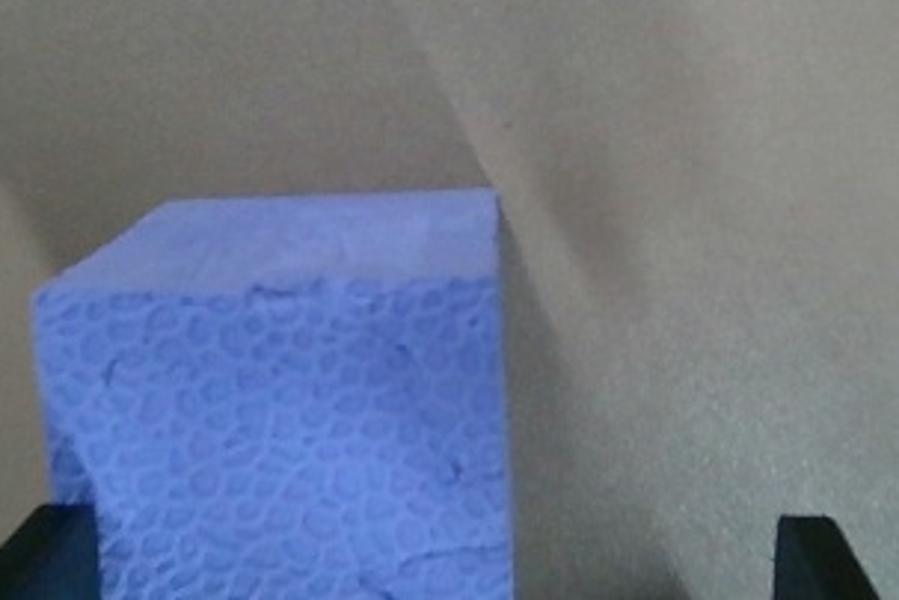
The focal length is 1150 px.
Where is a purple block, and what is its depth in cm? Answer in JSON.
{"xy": [274, 369], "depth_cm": 14.4}
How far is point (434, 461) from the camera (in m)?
0.146
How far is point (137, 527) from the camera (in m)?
0.147
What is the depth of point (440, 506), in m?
0.147
